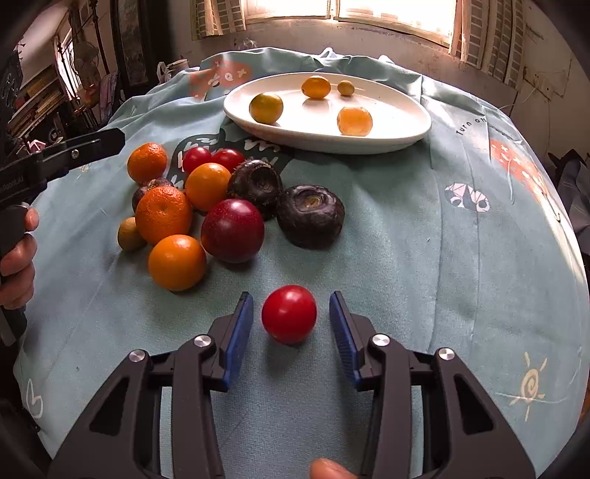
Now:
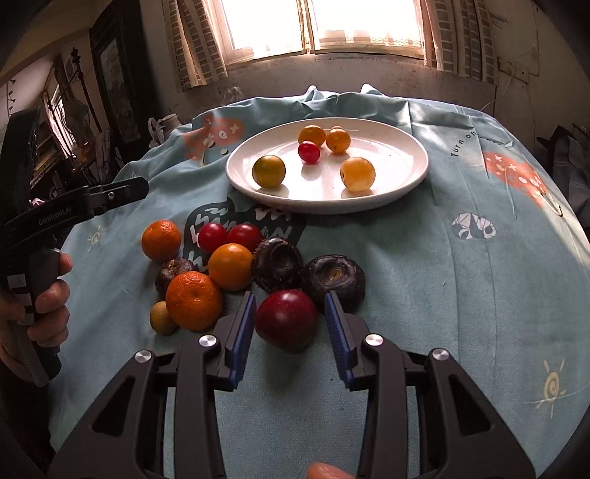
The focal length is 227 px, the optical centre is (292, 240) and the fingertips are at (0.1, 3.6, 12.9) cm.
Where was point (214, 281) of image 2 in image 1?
[188, 199]
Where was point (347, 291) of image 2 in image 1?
[323, 219]
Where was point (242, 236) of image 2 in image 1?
[225, 160]
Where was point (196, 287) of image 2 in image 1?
[165, 200]
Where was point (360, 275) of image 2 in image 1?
[339, 206]
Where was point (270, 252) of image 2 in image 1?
[250, 172]
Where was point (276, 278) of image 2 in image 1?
[250, 196]
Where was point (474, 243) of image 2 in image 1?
[465, 212]
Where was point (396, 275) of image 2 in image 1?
[379, 218]
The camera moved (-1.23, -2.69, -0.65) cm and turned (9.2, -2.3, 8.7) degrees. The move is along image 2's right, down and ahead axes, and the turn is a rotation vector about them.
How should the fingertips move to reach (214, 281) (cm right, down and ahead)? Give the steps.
Same point in image 1: (188, 199)
Lens distortion: too large to triangulate
Estimated depth ≈ 16.7 cm
Right of the camera ≈ -6.1 cm
Down from the camera ≈ 3.2 cm
From the fingertips = (right, down, depth) − fingertips = (-6.1, 3.2, 16.7) − (0.1, 3.6, 12.9) = (-6.2, -0.4, 3.8) cm
If I closed now, would that point be between the fingertips? no
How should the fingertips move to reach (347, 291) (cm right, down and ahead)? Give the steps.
Same point in image 1: (323, 219)
Lens distortion: small
Corrected for the turn = (323, 219) rotated by (-9.2, 2.3, -8.7) degrees = (331, 250)
Parallax in y = 250 − 291 = -41 px
Pixels from centre = 250 − 240 = 10 px
Depth = (focal length × move down − pixels from centre × move ahead) / parallax = (227 × (-2.69) − 10 × (-0.65)) / (-41) = (-610.63 − (-6.5)) / (-41) = -604.13 / (-41) = 14.7 cm
Right of the camera ≈ 3.7 cm
Down from the camera ≈ 3.4 cm
From the fingertips = (right, down, depth) − fingertips = (3.7, 3.4, 14.7) − (0.1, 3.6, 12.9) = (3.6, -0.2, 1.8) cm
If I closed now, would that point be between the fingertips? no
